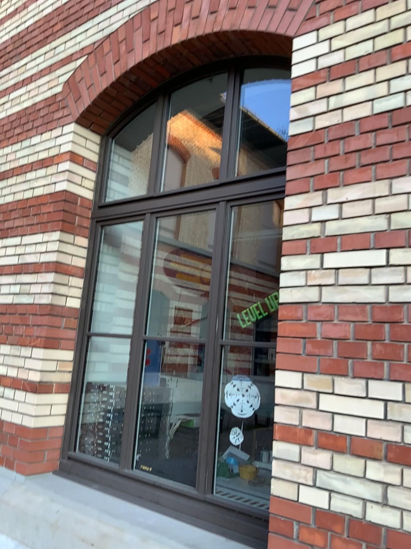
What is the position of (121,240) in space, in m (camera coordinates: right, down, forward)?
(-0.63, -0.25, 3.60)

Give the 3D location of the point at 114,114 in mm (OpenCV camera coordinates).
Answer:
(-643, -1129, 3402)

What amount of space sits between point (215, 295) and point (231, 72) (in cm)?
145

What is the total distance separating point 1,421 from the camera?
3.25 metres

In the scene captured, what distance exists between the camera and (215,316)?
259 cm

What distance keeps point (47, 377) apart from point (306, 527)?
6.33 feet

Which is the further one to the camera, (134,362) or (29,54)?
(29,54)

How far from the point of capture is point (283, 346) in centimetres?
206

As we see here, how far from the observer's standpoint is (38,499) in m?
2.78

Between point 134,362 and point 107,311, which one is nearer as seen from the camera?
point 134,362

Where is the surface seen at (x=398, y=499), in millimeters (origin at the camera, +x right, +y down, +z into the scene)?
(660, 769, 1689)

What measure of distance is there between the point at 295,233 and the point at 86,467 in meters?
1.97

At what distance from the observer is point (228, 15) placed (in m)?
2.63

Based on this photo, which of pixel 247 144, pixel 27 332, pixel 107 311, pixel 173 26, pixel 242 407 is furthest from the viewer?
pixel 247 144

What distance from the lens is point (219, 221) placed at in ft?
8.67

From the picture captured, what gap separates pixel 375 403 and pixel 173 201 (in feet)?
5.53

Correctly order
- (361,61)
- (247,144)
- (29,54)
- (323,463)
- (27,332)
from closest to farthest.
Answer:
1. (323,463)
2. (361,61)
3. (27,332)
4. (29,54)
5. (247,144)

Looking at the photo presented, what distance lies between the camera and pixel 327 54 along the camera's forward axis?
2174mm

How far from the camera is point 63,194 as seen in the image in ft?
11.1

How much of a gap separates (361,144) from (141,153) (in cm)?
221

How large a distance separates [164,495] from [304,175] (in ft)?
5.86

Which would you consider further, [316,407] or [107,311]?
[107,311]

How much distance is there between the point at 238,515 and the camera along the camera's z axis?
7.77 feet
